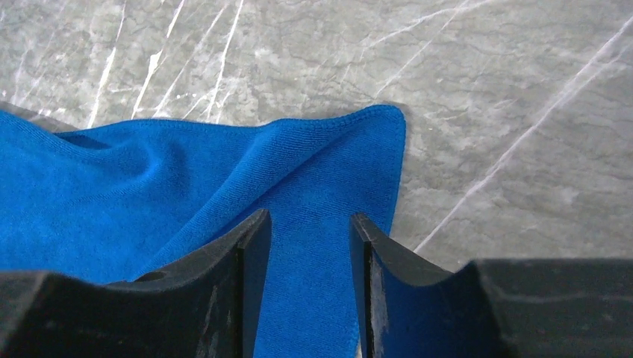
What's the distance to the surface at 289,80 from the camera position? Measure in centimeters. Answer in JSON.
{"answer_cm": 20.8}
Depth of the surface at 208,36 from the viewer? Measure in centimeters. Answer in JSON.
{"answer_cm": 22.5}
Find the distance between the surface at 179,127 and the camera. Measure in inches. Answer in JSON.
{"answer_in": 8.9}
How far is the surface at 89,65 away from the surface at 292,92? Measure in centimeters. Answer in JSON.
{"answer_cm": 17.3}
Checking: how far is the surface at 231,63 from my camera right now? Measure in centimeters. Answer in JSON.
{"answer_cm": 21.9}
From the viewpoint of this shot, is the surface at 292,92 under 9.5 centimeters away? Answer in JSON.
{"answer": false}
